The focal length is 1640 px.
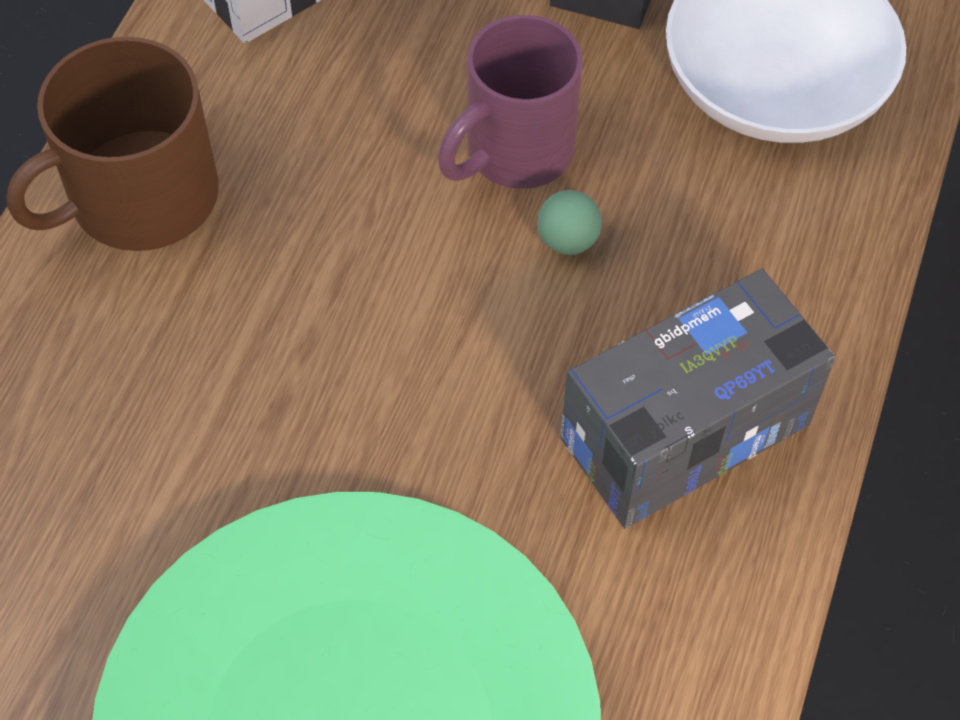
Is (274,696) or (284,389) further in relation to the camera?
(284,389)

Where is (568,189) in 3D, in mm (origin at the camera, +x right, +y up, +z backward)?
(55, 105, -1013)

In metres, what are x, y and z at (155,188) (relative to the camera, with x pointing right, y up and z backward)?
(-0.186, 0.099, -0.942)

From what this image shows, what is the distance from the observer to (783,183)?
1.02m

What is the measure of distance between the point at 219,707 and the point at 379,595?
0.10 meters

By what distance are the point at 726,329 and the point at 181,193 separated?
1.079 feet

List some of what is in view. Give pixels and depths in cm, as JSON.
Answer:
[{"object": "mug", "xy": [121, 120], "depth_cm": 101.6}, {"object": "ball", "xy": [569, 222], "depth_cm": 95.8}]

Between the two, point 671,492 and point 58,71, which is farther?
point 58,71

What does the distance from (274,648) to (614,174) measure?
14.39 inches

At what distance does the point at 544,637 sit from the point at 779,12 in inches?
18.31

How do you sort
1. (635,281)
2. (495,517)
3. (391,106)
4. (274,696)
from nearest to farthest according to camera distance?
(274,696), (495,517), (635,281), (391,106)

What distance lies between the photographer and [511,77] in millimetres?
1020

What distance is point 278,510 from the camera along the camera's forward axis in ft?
2.87

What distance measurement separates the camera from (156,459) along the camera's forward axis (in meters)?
0.92

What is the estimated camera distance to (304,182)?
3.330 ft

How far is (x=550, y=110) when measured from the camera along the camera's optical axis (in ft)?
3.13

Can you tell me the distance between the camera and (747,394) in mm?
851

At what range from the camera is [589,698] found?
82.4 centimetres
